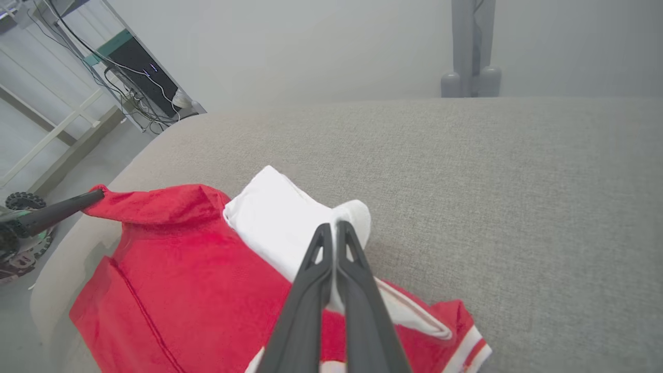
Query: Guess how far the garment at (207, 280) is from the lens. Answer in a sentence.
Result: From where the picture was taken, the garment at (207, 280) is about 25.5cm away.
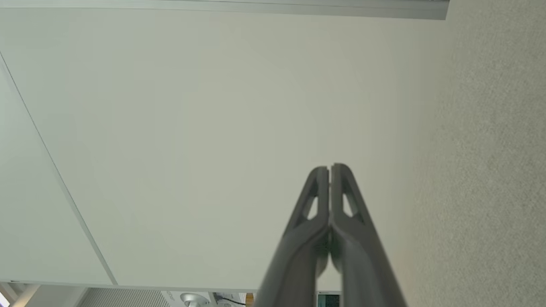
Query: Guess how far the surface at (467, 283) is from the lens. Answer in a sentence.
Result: From where the picture was taken, the surface at (467, 283) is about 27.1cm away.
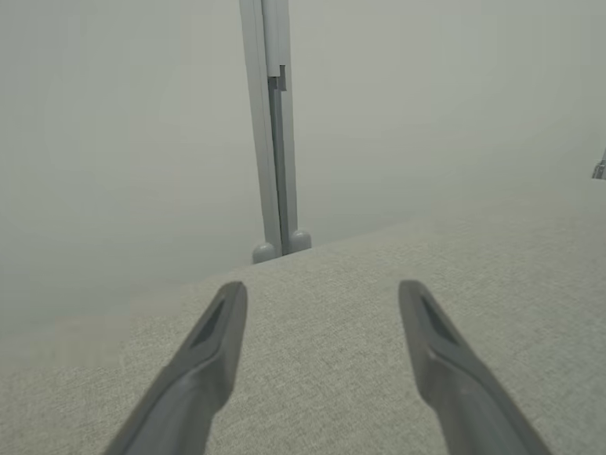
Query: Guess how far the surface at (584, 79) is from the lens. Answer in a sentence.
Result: From where the picture was taken, the surface at (584, 79) is about 85.9cm away.
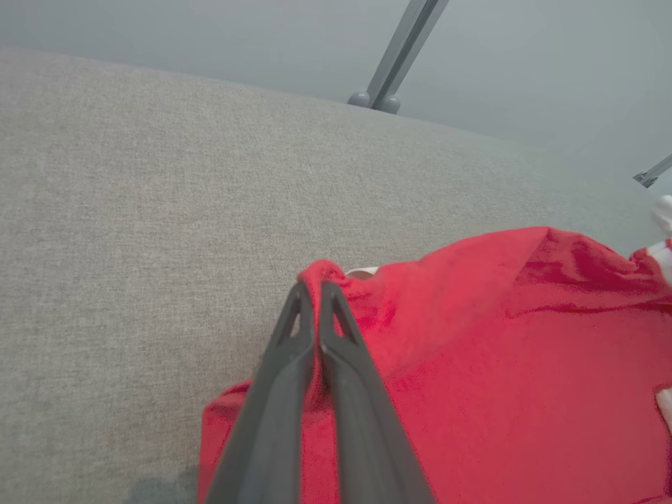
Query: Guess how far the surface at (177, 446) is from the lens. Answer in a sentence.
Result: From where the picture was taken, the surface at (177, 446) is about 12.5cm away.
